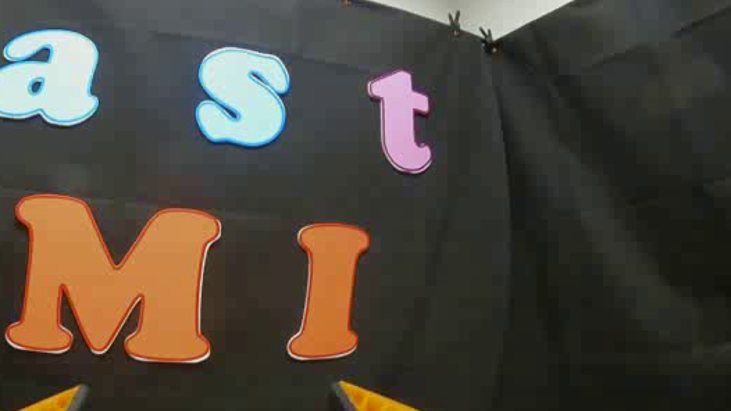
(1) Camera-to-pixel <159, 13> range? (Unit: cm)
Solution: 76.5cm
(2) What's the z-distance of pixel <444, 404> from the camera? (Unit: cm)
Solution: 99.4cm
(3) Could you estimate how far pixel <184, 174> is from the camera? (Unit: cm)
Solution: 74.3cm
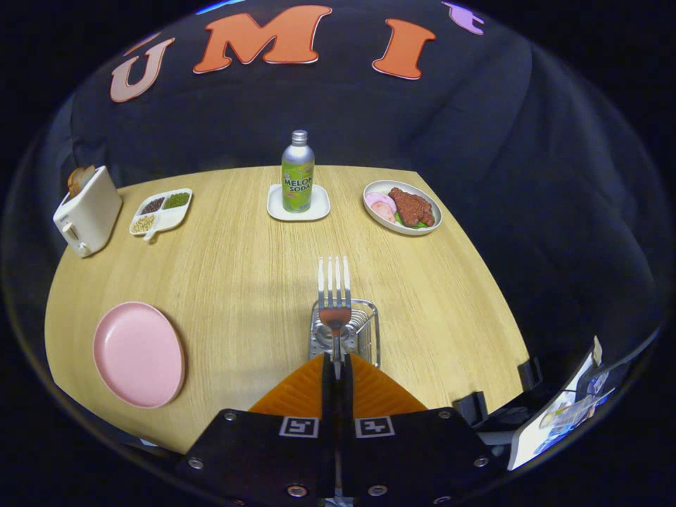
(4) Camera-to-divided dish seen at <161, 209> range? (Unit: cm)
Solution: 43.2cm
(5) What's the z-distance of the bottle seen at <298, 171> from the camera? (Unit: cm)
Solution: 39.9cm
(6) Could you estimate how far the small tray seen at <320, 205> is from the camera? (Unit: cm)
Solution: 51.5cm
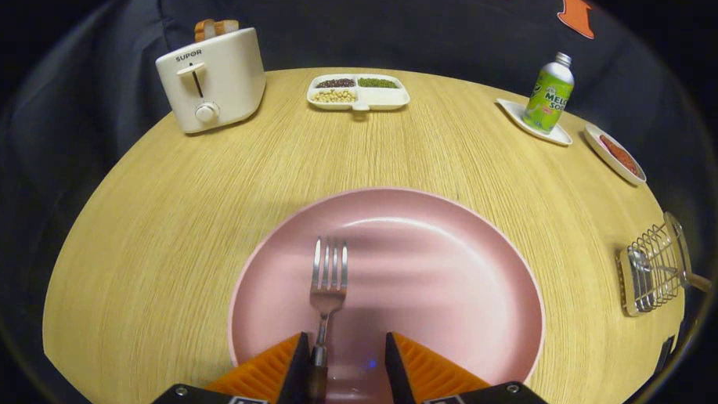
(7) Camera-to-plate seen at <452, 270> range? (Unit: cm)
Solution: 18.1cm
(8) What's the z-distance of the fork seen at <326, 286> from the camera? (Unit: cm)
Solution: 16.8cm
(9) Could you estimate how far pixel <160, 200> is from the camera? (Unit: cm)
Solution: 23.8cm
